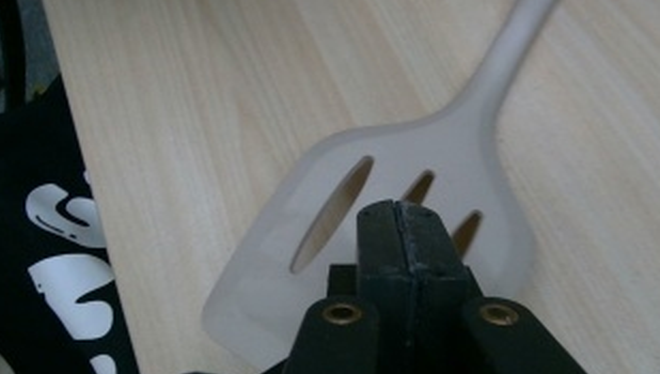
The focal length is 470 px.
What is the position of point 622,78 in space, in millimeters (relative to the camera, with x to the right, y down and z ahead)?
(113, -42, 174)

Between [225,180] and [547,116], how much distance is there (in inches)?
4.96

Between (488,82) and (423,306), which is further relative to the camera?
(488,82)

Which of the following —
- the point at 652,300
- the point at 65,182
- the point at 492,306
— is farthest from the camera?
the point at 65,182

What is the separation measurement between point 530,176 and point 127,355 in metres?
0.16

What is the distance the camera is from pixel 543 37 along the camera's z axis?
7.30 inches

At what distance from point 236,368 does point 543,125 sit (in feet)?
0.47

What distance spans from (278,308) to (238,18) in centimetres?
13.7

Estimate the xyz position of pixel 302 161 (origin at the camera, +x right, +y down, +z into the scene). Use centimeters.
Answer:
(-1.0, -0.9, 17.7)

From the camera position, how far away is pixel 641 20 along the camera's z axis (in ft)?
0.60

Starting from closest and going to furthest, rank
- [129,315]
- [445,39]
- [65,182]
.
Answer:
[129,315] < [445,39] < [65,182]

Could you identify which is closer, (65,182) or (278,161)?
(278,161)

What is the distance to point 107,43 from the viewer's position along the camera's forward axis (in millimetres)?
217

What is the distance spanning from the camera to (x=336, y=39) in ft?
0.65

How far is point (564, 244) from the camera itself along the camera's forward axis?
15.6 cm

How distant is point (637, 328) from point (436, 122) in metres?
0.10

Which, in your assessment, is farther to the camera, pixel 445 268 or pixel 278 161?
pixel 278 161

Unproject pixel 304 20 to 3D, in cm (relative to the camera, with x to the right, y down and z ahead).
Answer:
(-1.1, -7.2, 20.5)

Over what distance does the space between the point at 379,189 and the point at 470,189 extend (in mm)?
30

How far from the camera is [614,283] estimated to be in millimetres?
149

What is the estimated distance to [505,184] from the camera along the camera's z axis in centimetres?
15.3

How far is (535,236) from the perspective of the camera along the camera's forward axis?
6.22 inches

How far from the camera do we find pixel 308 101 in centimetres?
19.1
